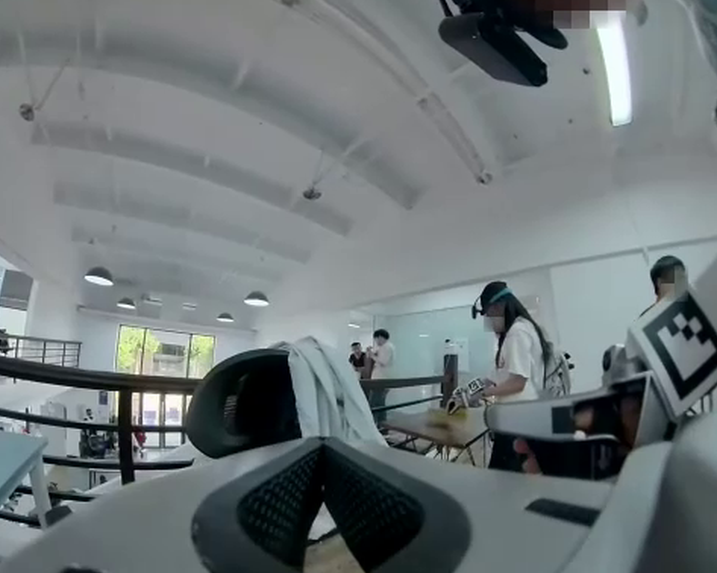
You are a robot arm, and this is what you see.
Operator: How far is the spot at pixel (517, 205) from me, looking through this camera? Report lengths in m.
Robot: I'd estimate 2.7 m.
Operator: I want the one farther from the camera, the spot at pixel (216, 134) or the spot at pixel (326, 208).
Robot: My answer is the spot at pixel (326, 208).
Operator: Which one is closer to the lens, the spot at pixel (343, 482) or the spot at pixel (363, 375), in this image?
Robot: The spot at pixel (343, 482) is nearer.
Operator: Depth to the spot at pixel (302, 214), please. Report lengths in m.
Robot: Around 4.0 m.
Operator: How far is it from the spot at pixel (216, 134) over to the spot at pixel (302, 214)? Report lengths in m.
Robot: The distance is about 1.9 m.
Operator: From the camera, how far is the spot at pixel (397, 220)? Report lengths in m.
Robot: The spot at pixel (397, 220) sits about 4.0 m away.
